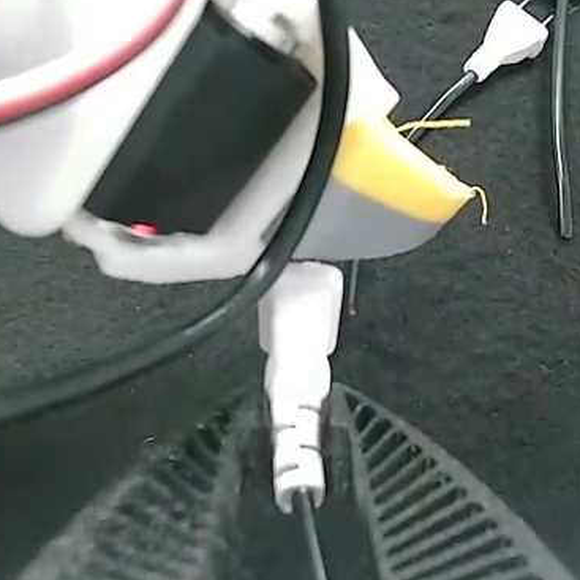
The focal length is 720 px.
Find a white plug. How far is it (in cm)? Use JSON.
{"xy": [514, 38], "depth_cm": 28.7}
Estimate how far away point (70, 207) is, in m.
0.091
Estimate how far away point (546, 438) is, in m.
0.225
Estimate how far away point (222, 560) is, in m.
0.093
